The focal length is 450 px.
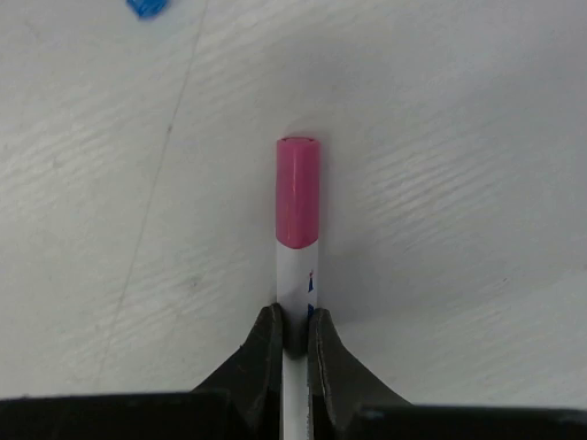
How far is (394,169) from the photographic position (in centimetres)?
13.5

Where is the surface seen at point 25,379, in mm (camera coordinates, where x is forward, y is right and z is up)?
(164, -99, -59)

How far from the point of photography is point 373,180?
136 millimetres

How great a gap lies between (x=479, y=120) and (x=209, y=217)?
0.085 meters

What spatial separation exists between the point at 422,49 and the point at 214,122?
0.061 metres

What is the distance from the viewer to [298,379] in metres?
0.151

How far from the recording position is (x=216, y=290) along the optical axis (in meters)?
0.149

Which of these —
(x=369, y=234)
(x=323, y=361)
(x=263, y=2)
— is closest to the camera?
(x=323, y=361)

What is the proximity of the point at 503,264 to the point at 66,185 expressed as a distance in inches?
5.50

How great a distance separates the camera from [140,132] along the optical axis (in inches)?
5.24

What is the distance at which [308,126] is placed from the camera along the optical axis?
13.1 centimetres

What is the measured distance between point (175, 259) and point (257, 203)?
1.31 inches

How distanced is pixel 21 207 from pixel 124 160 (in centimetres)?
3.8

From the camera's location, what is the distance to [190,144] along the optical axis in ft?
0.438

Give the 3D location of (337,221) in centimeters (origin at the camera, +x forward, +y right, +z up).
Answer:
(14.0, 1.4, 0.0)

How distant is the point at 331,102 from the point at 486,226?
62 mm

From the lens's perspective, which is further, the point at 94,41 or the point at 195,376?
the point at 195,376

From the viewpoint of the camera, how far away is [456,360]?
0.512 ft

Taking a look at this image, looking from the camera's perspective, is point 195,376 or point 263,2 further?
point 195,376

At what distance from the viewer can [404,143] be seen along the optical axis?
0.132 metres

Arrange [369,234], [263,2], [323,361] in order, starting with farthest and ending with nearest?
[369,234] > [263,2] > [323,361]

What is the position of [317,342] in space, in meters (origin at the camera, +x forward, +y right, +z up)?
(0.105, 0.006, -0.029)
